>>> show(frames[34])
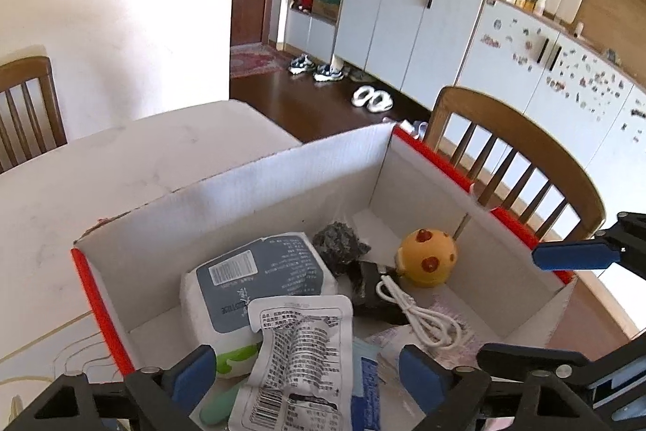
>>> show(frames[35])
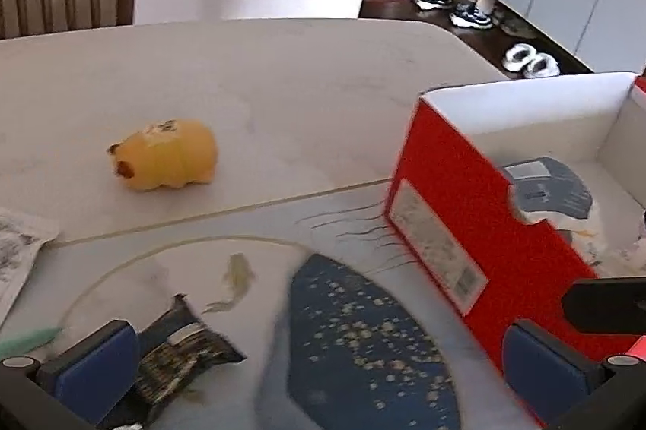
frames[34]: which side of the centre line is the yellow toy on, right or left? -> right
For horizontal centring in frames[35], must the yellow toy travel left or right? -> right
